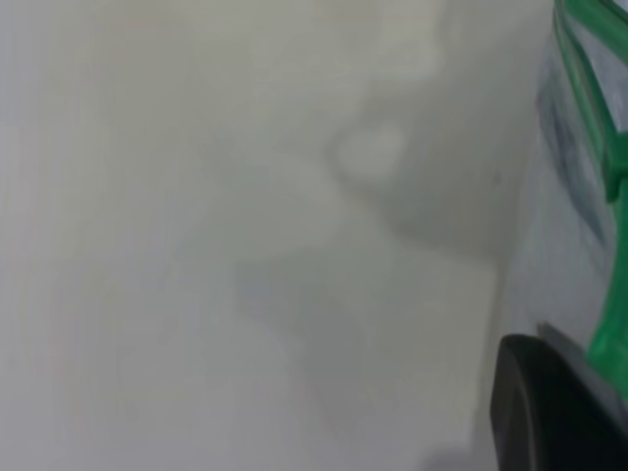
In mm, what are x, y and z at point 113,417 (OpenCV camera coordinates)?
(-101, 85, 295)

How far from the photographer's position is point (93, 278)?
33.0 cm

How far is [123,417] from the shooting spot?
11.55 inches

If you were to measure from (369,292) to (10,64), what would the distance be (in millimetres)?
304

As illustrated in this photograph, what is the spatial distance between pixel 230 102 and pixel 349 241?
11.7 cm

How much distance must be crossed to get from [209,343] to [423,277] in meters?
0.109

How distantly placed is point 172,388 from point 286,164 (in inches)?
5.02

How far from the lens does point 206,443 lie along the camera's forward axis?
277 millimetres

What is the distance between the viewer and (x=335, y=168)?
1.022ft

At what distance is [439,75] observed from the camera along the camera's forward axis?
0.312 metres

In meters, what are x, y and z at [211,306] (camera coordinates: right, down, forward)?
(-0.055, 0.032, 0.303)

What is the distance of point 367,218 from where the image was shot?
0.296m

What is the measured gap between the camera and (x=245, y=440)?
0.272 m

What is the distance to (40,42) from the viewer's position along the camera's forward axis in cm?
41.1

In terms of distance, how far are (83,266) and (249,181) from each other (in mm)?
104

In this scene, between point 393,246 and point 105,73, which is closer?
point 393,246

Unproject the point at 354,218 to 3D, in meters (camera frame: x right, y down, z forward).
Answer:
(0.017, -0.012, 0.298)

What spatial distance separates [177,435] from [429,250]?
0.146 meters

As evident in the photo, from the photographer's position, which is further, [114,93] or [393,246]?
[114,93]

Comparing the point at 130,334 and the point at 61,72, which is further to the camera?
the point at 61,72

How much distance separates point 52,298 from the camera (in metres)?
0.332
